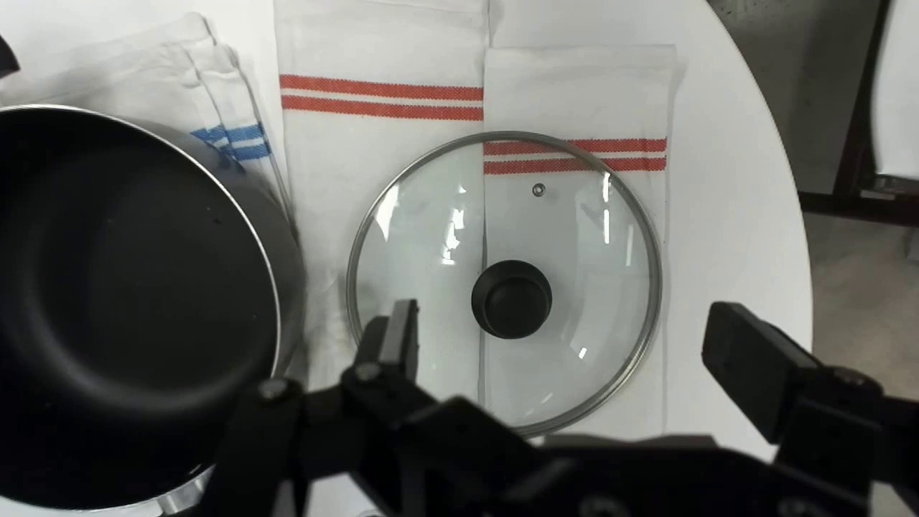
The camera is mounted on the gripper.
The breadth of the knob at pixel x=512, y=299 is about 2.3 inches.
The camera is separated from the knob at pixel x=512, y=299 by 14.9 inches.
